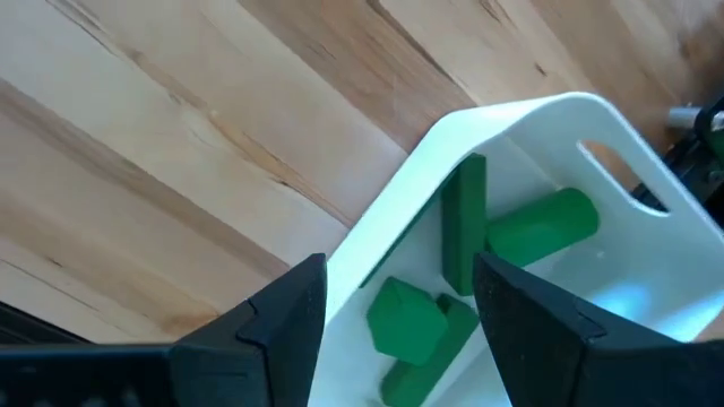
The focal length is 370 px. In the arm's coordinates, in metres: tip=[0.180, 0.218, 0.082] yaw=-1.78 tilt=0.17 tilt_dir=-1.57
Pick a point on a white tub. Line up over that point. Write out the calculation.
White tub: pixel (532, 113)
Going straight down, the gripper lands at: (359, 184)
Error right in the image ≈ 0.046 m
Error up in the image ≈ 0.043 m
Image right, in the arm's axes = (cos(yaw), sin(yaw)) = (cos(-1.78), sin(-1.78)) = (-0.208, -0.978)
Image up, in the arm's axes = (-sin(yaw), cos(yaw)) = (0.978, -0.208)
Move = error right × image right + error up × image up = 0.046 × (-0.208, -0.978) + 0.043 × (0.978, -0.208) = (0.032, -0.054) m
Target = tip + move = (0.180, 0.218) + (0.032, -0.054) = (0.212, 0.164) m
Distance to move = √(0.032² + (-0.054)²) = 0.063 m
Lined up before the move (within 0.02 m)? 0.063 ≥ 0.02, so no
